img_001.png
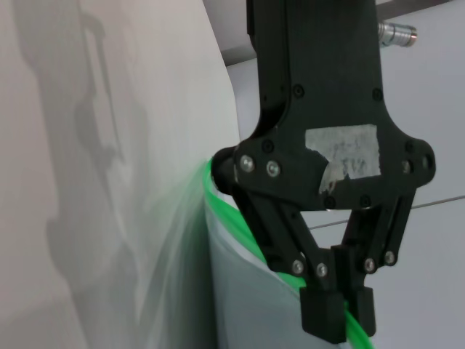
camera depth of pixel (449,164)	22.2 inches
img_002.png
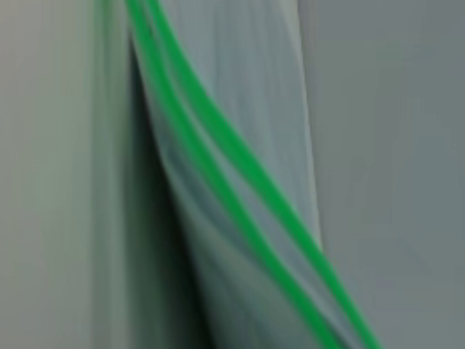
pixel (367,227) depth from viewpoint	19.3 inches
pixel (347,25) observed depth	20.9 inches
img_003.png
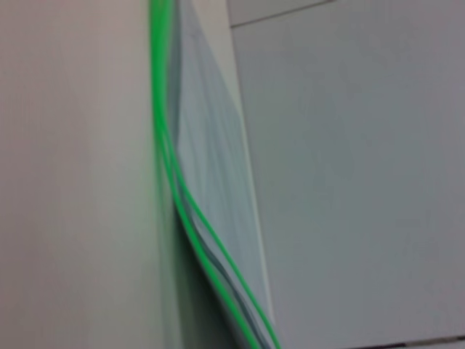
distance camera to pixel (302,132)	19.6 inches
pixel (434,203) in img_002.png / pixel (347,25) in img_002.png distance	4.1 inches
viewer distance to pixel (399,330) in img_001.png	19.3 inches
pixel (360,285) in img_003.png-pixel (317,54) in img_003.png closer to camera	pixel (360,285) in img_003.png
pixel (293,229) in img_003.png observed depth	18.3 inches
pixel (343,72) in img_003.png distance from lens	20.0 inches
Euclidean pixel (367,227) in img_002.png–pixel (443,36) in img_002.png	4.1 inches
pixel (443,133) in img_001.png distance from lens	23.1 inches
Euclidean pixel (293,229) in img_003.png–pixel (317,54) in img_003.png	8.3 inches
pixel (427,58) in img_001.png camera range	25.7 inches
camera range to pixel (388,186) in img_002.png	19.5 inches
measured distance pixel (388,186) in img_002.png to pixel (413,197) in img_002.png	0.5 inches
